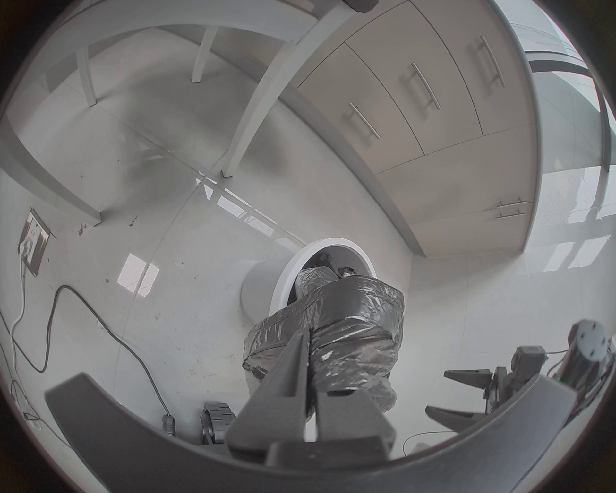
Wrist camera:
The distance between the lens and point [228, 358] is 34.0 cm.
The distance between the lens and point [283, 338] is 10.8 cm.
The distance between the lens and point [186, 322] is 29.7 cm.
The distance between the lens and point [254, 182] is 43.5 cm.
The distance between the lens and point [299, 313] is 11.0 cm.
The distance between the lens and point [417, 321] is 87.9 cm.
